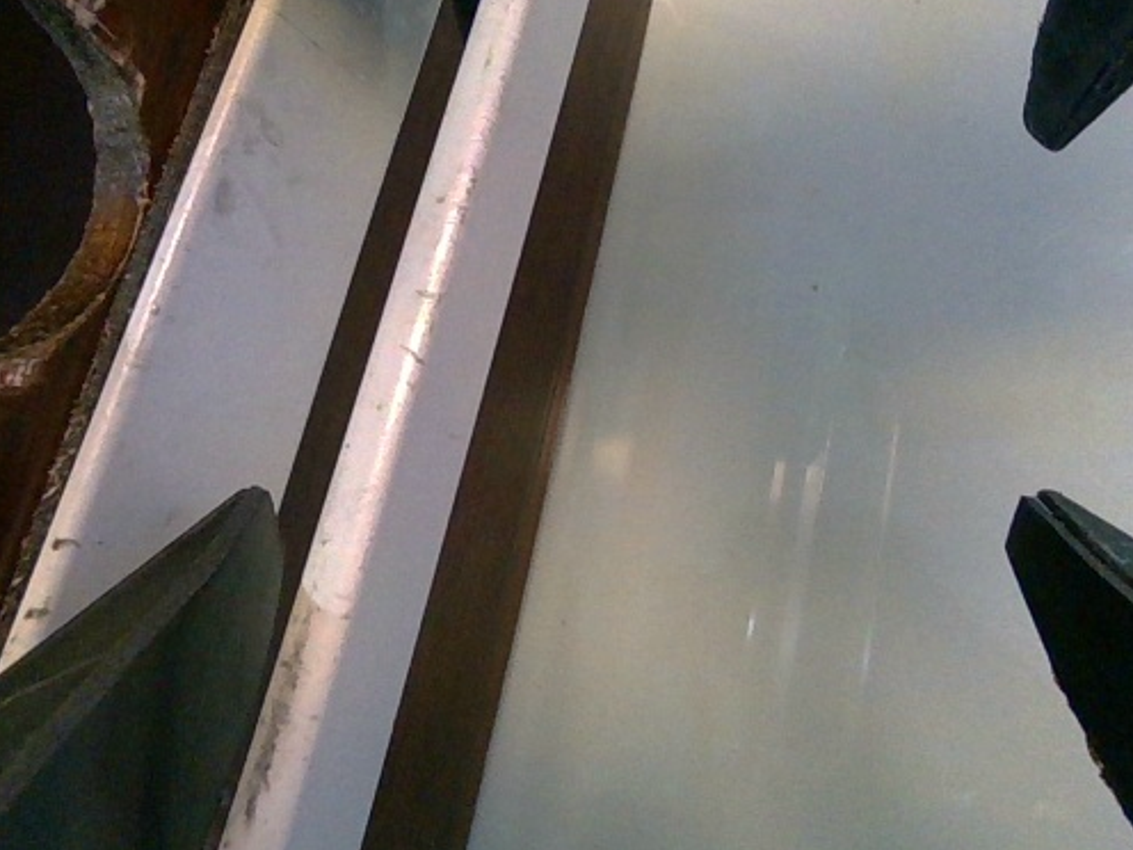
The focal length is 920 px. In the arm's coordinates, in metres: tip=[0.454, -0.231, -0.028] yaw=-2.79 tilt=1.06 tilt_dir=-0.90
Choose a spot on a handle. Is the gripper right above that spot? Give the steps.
Handle: at (442, 279)
Going straight down, the gripper lands at: (883, 663)
Gap right in the image ≈ -0.013 m
Gap up in the image ≈ 0.025 m
Image right, in the arm's axes = (cos(yaw), sin(yaw)) = (cos(-2.79), sin(-2.79)) = (-0.939, -0.344)
Image up, in the arm's axes = (-sin(yaw), cos(yaw)) = (0.344, -0.939)
Move = gap right * image right + gap up * image up = -0.013 * (-0.939, -0.344) + 0.025 * (0.344, -0.939) = (0.021, -0.019) m
New position = tip + move = (0.454, -0.231) + (0.021, -0.019) = (0.475, -0.250) m
Distance to move = sqrt(0.021^2 + (-0.019)^2) = 0.028 m
Lined up (within 0.02 m)? 0.028 >= 0.02, so no
